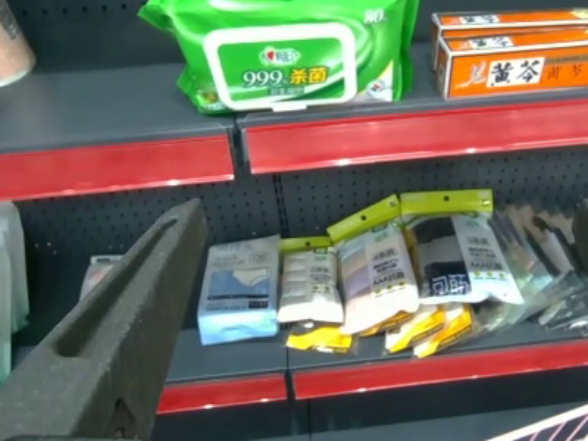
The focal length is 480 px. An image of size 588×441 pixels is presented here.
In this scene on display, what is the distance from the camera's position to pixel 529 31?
1.397ft

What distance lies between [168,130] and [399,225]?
471 millimetres

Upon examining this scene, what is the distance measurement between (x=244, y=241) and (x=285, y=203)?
97 millimetres

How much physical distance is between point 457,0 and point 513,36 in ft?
0.83

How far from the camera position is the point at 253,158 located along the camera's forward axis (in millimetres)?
438

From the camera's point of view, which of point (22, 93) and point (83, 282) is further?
point (83, 282)

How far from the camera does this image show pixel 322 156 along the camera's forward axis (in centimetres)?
43.5

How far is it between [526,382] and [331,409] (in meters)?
0.45

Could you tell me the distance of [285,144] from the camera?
0.43 meters

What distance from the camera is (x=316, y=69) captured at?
0.40m

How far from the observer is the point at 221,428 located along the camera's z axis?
1051 millimetres

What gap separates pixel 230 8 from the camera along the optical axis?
377 millimetres

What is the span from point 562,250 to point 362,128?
54.9 centimetres

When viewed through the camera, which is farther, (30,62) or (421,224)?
(421,224)

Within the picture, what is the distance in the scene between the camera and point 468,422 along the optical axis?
1035mm

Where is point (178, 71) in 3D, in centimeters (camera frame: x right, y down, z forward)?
(-12.0, -15.7, 53.4)

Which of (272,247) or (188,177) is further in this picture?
(272,247)

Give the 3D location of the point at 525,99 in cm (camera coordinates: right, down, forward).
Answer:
(21.2, -11.1, 42.8)

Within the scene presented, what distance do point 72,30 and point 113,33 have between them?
54 mm

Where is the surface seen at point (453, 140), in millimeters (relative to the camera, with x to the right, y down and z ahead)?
(145, -73, 432)

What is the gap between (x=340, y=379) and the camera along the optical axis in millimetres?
719
